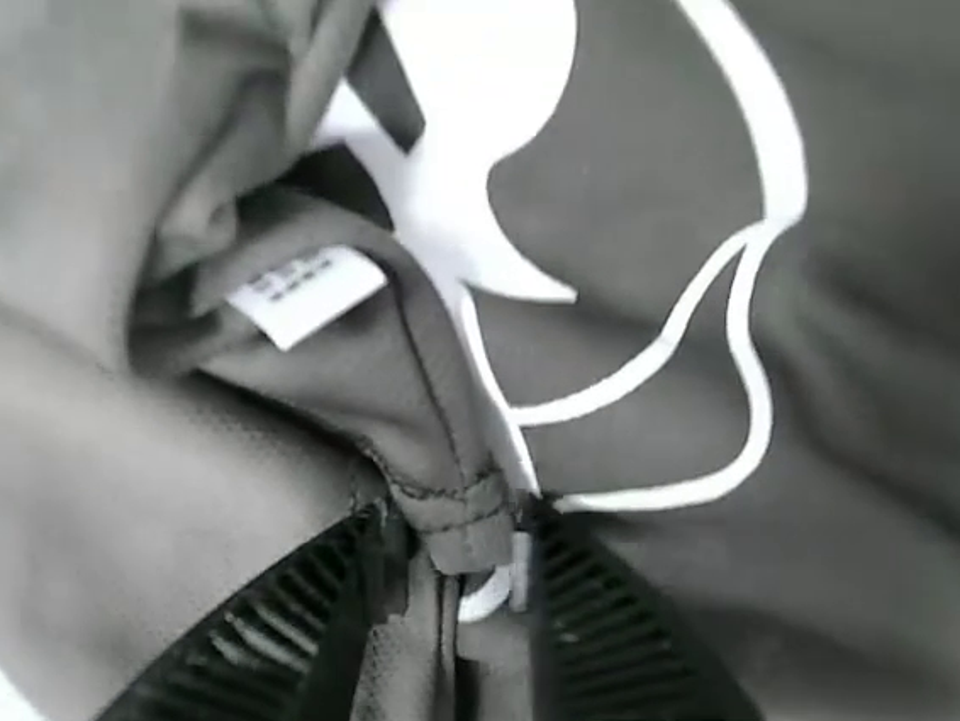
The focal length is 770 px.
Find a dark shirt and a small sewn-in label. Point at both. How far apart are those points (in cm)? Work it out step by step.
Dark shirt: pixel (864, 304), depth ≈ 11.5 cm
Small sewn-in label: pixel (304, 289), depth ≈ 13.9 cm
Offset across the image ≈ 8.7 cm
Depth offset = 13.9 − 11.5 = 2.4 cm
Distance = √(offset across the image² + depth offset²) = √(8.7² + 2.4²) = 9.0 cm
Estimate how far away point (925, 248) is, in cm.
11.1
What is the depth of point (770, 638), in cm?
18.3
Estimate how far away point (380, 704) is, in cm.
18.4
